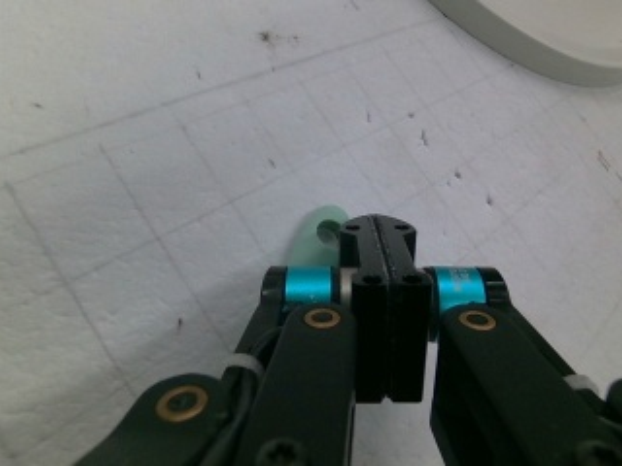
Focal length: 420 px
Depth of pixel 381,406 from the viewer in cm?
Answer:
10.1 centimeters
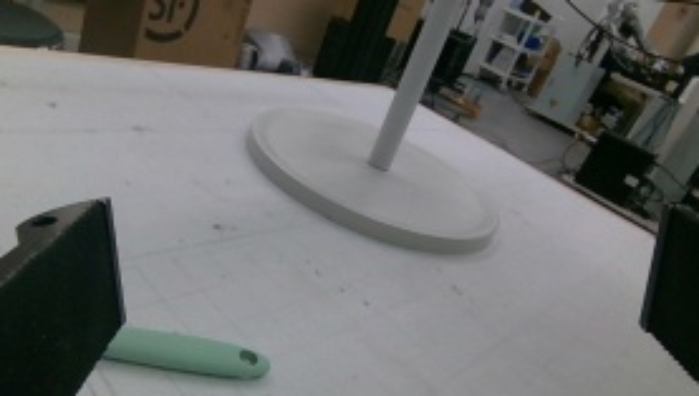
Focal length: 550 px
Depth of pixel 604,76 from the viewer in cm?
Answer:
429.9 centimeters
